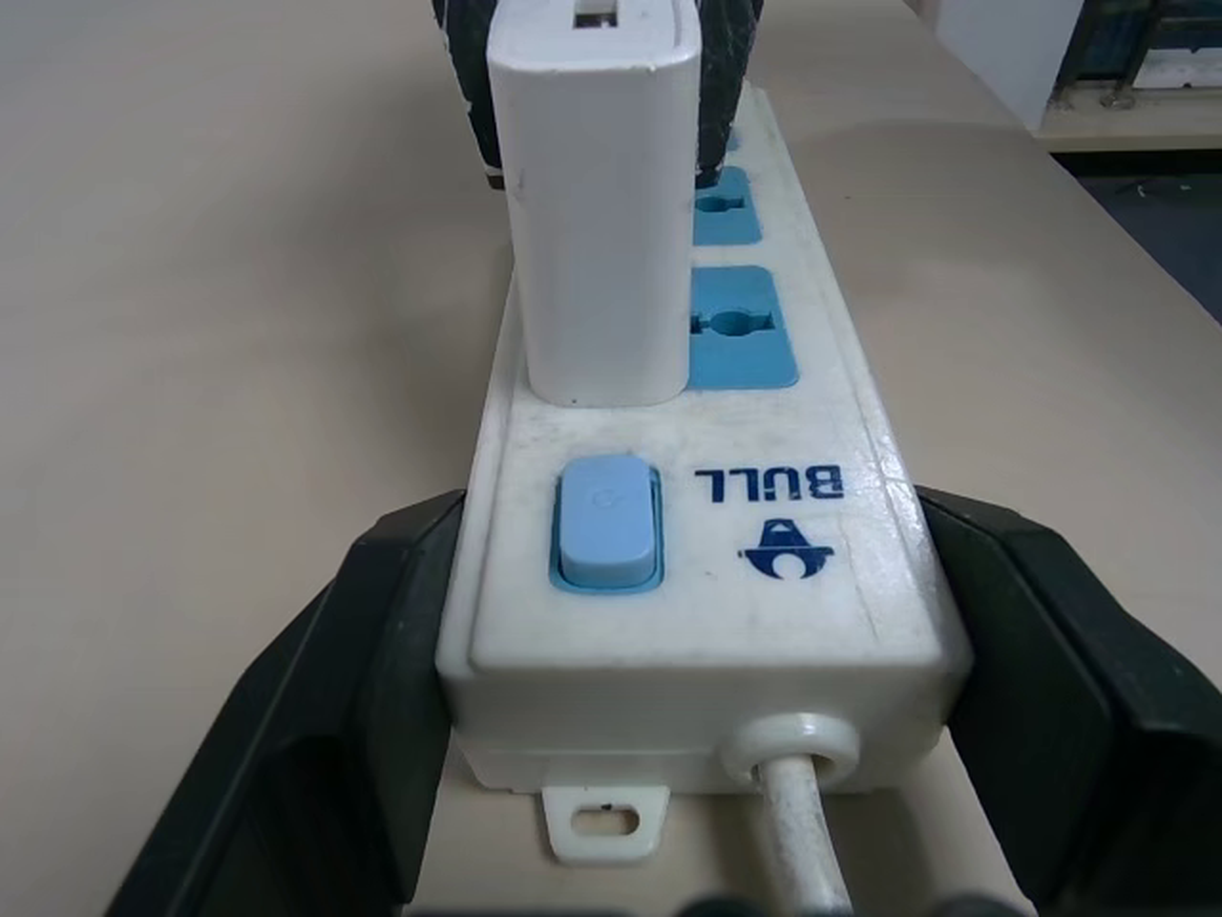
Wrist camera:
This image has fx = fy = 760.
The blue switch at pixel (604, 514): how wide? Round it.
1 cm
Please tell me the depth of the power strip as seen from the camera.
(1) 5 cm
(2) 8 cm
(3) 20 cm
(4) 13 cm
2
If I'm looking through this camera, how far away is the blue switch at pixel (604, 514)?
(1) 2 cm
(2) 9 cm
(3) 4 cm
2
